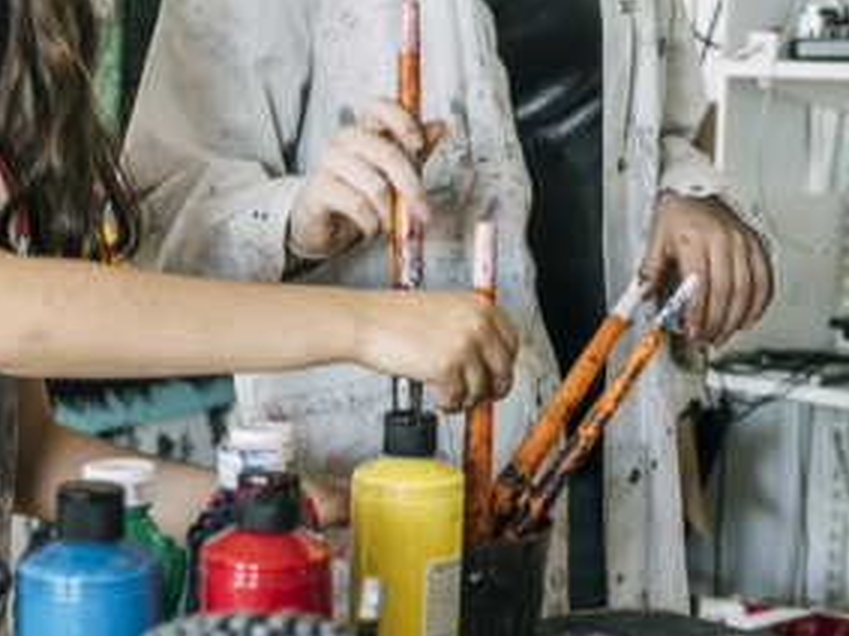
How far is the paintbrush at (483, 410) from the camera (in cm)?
107.3
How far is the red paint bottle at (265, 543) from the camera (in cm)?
84.9
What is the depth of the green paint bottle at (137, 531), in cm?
89.5
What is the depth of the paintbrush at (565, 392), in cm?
109.3
